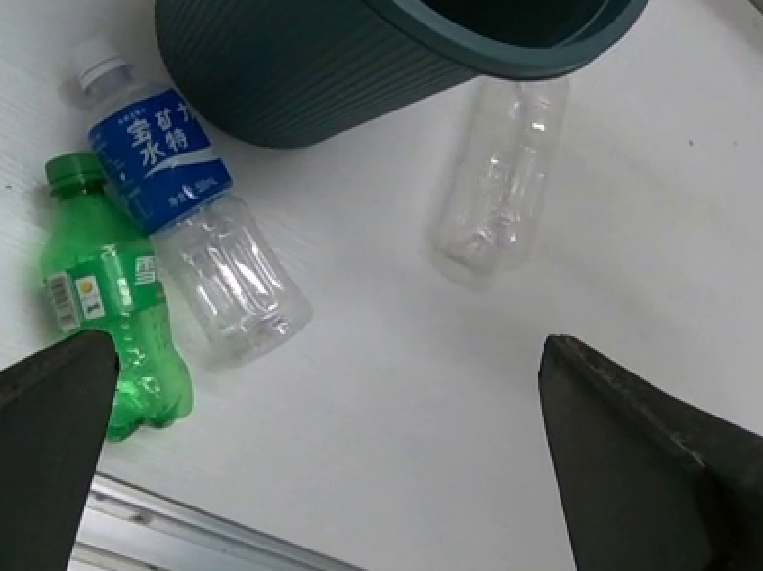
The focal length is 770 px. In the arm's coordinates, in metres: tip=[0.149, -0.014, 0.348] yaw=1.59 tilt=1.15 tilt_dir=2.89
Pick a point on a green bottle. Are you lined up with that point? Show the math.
Green bottle: at (110, 294)
Where the gripper would land if it went straight down: (39, 389)
Error right in the picture ≈ 0.023 m
Error up in the picture ≈ 0.050 m
Picture right, in the arm's axes = (cos(yaw), sin(yaw)) = (cos(1.59), sin(1.59)) = (-0.019, 1.000)
Picture up, in the arm's axes = (-sin(yaw), cos(yaw)) = (-1.000, -0.019)
Move = error right × picture right + error up × picture up = 0.023 × (-0.019, 1.000) + 0.050 × (-1.000, -0.019) = (-0.050, 0.022) m
Target = tip + move = (0.149, -0.014) + (-0.050, 0.022) = (0.099, 0.008) m
Length of the move = √((-0.050)² + 0.022²) = 0.055 m
Lined up (within 0.02 m)? 0.055 ≥ 0.02, so no
